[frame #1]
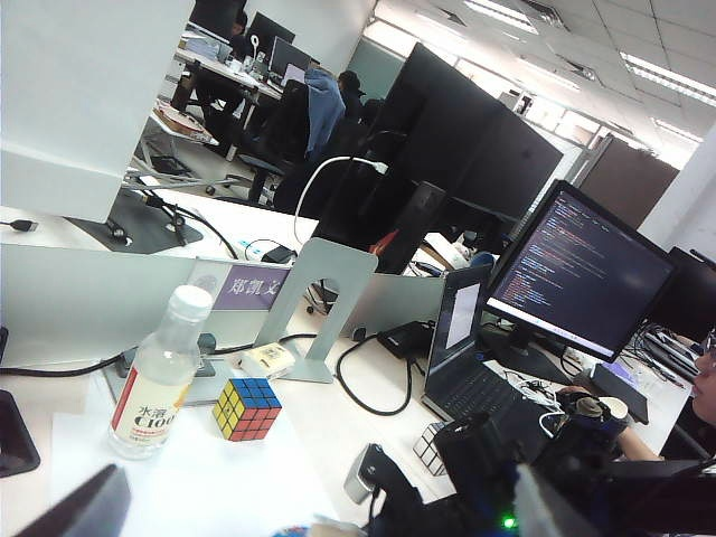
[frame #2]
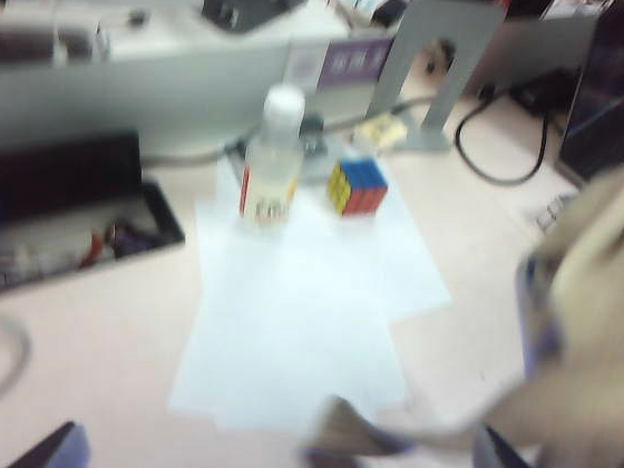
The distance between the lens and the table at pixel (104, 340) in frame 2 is 20.5 inches.
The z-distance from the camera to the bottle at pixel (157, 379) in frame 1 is 20.7 inches.
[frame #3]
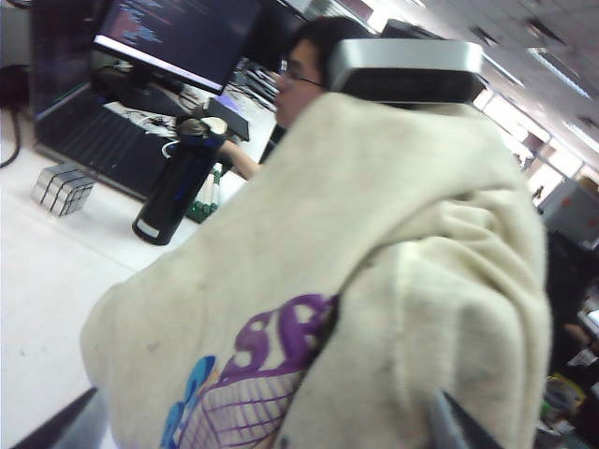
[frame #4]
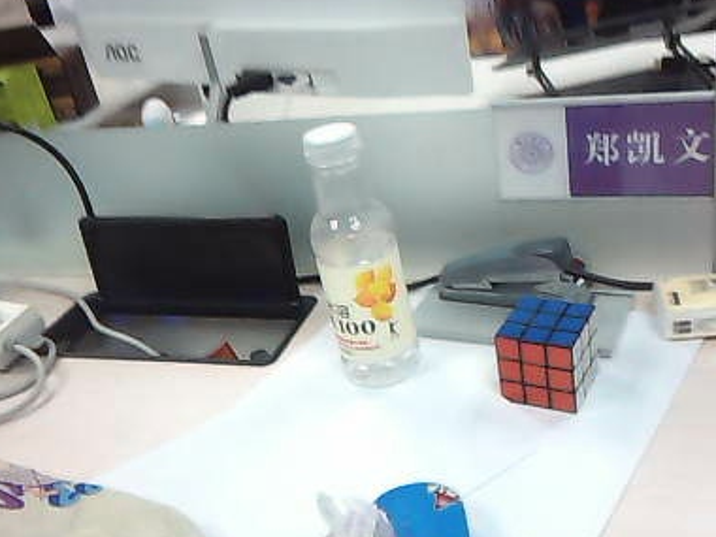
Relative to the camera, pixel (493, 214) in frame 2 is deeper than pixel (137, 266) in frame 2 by 8.0 inches.
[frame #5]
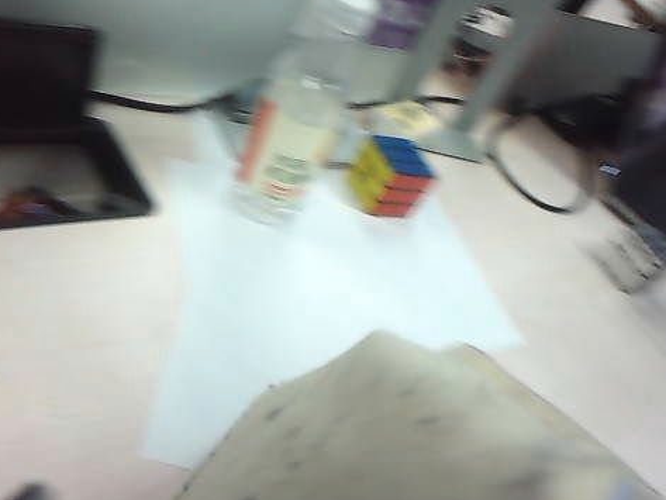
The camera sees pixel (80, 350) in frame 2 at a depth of 20.1 inches.
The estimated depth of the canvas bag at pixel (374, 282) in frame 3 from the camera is 5.1 inches.
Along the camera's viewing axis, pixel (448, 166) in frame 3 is 6.6 inches out.
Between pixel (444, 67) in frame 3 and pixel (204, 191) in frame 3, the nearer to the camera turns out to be pixel (444, 67) in frame 3.
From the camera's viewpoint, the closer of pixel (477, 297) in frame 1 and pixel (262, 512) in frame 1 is pixel (262, 512) in frame 1.
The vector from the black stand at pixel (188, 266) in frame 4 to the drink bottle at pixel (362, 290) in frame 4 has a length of 10.8 inches.
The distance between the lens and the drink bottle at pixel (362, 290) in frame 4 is 24.9 inches.
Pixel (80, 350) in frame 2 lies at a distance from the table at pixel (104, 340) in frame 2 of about 0.9 inches.
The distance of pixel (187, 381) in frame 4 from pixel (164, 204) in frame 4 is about 8.5 inches.
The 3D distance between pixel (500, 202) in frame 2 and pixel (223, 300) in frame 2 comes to 18.8 inches.
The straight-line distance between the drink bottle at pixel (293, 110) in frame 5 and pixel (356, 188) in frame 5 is 6.7 inches.
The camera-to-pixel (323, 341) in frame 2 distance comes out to 22.7 inches.
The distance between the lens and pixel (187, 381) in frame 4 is 29.1 inches.
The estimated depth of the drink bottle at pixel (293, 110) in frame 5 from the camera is 18.9 inches.
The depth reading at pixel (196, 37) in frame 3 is 54.0 inches.
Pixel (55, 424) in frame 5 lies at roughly 14.2 inches from the camera.
